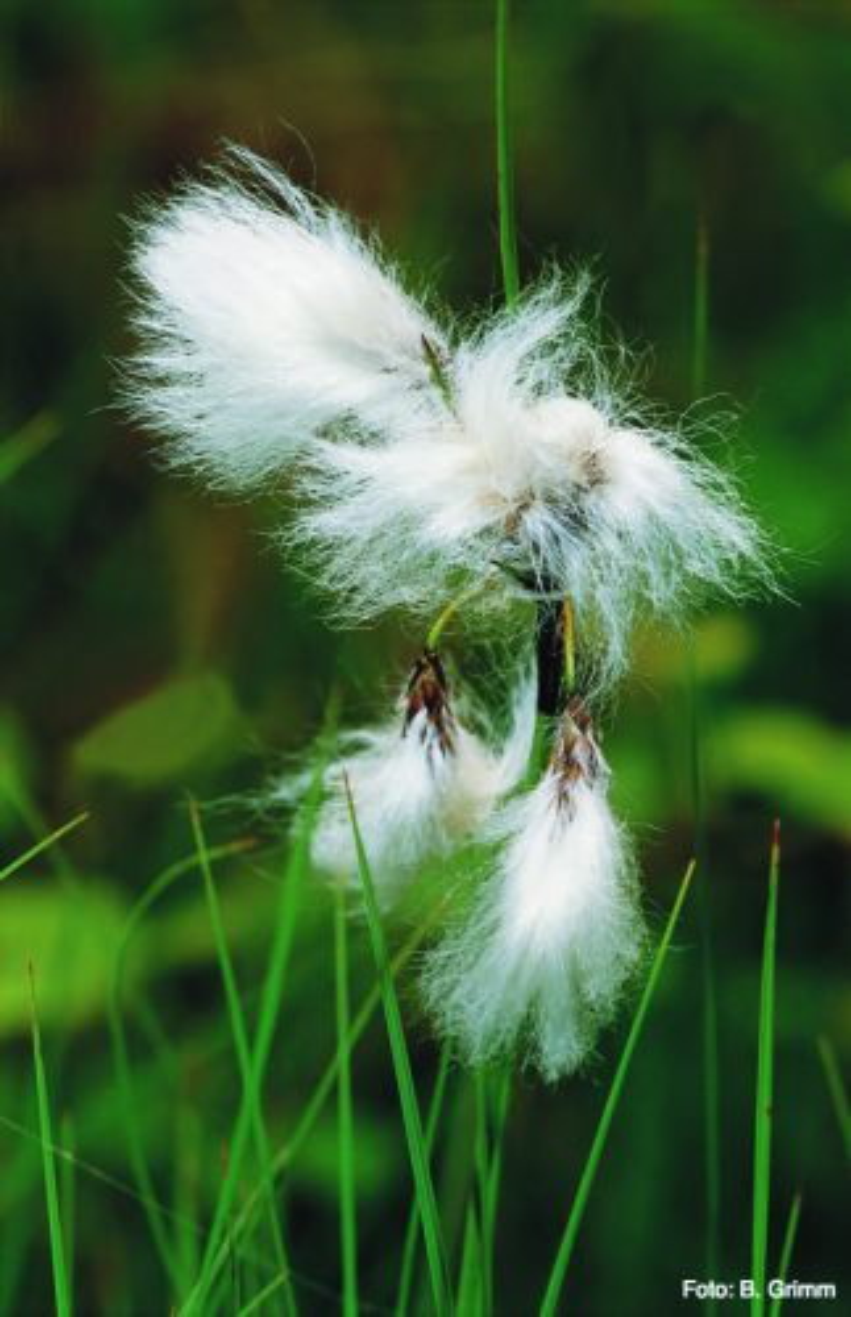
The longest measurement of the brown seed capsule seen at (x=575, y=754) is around 0.011 m.
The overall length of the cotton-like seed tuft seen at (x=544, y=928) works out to 0.030 m.
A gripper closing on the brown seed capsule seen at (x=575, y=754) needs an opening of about 0.004 m.
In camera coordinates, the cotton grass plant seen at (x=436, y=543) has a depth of 0.264 m.
